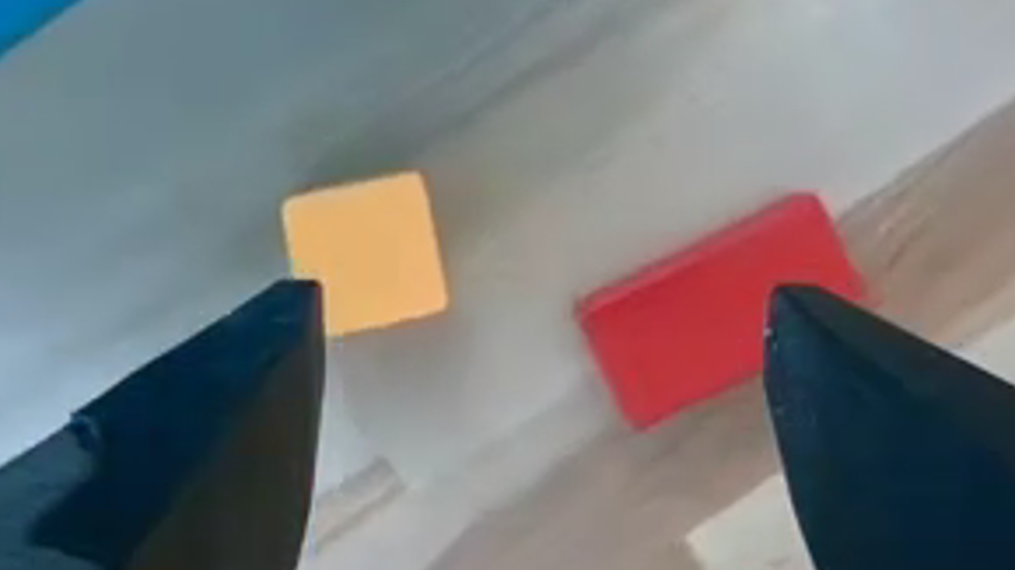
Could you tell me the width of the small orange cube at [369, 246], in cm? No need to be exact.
Looks like 3 cm.

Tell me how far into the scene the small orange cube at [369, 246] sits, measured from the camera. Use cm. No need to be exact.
I'd estimate 23 cm.

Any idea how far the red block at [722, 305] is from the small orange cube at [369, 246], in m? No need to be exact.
Around 0.08 m.

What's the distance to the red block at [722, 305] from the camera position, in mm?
251 mm from the camera.

